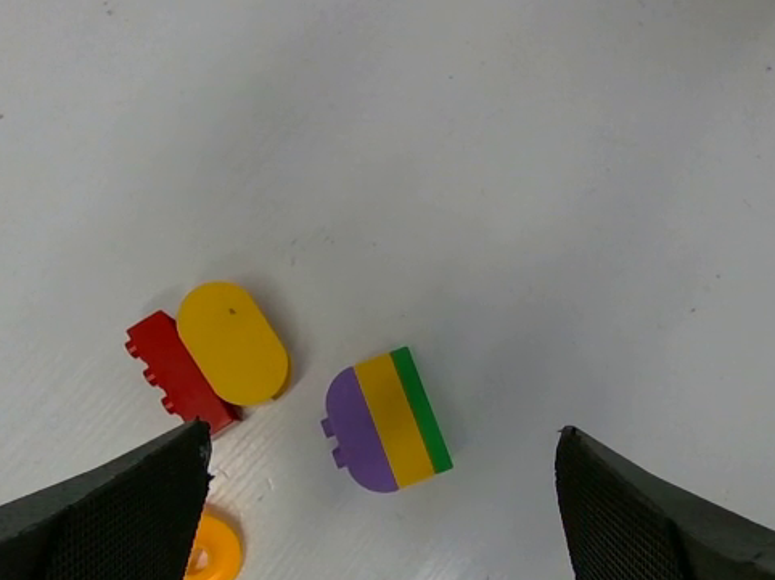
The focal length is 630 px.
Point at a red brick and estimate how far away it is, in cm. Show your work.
Location: (164, 370)
Opposite edges: (139, 321), (217, 431)
Apparent span = √((217 - 139)² + (431 - 321)²) = 135 px
True span ≈ 6.4 cm
Distance from the camera = focal length · true span / apparent span = 630 · 6.4 / 135 = 29.9 cm
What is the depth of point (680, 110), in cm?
37.4
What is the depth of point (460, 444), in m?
0.34
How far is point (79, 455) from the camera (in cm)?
31.4
